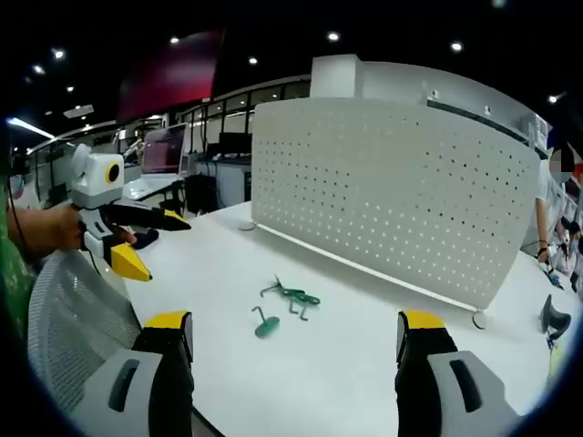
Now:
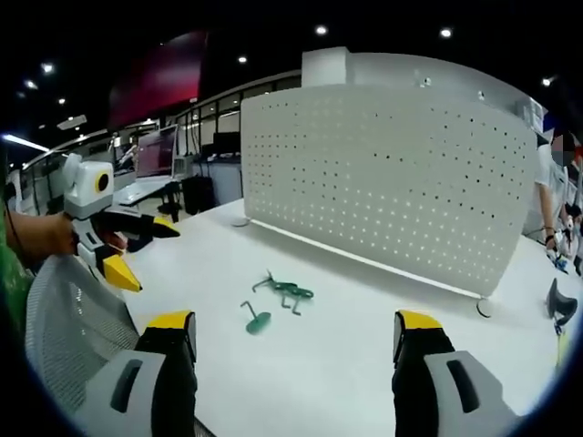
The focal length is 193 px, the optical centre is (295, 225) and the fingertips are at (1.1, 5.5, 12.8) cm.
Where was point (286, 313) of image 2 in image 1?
[294, 318]
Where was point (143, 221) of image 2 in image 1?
[154, 214]
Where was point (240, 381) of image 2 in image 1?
[248, 384]
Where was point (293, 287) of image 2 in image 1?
[301, 293]
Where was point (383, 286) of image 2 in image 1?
[386, 296]
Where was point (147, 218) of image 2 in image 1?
[157, 210]
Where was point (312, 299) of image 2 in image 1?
[319, 306]
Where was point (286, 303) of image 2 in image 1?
[294, 309]
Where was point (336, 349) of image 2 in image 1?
[341, 355]
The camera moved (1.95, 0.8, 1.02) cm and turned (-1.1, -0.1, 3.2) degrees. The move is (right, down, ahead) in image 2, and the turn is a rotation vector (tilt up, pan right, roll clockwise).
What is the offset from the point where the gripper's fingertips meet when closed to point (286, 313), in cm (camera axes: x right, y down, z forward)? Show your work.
Same point in image 1: (294, 318)
Lens distortion: too large to triangulate
Estimated depth ≈ 27.8 cm
Right of the camera ≈ -1.3 cm
Down from the camera ≈ 13.7 cm
From the fingertips = (right, down, depth) - fingertips = (-1.3, 13.7, 27.8) - (1.1, 5.5, 12.8) = (-2.4, 8.2, 15.0) cm
If I closed now, would that point be between the fingertips? no
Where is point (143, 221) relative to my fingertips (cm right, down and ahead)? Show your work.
Same point in image 1: (154, 214)
Lens distortion: too large to triangulate
Estimated depth ≈ 21.3 cm
Right of the camera ≈ -21.7 cm
Down from the camera ≈ -0.5 cm
From the fingertips = (right, down, depth) - fingertips = (-21.7, -0.5, 21.3) - (1.1, 5.5, 12.8) = (-22.8, -6.0, 8.5) cm
If I closed now, would that point be between the fingertips? no
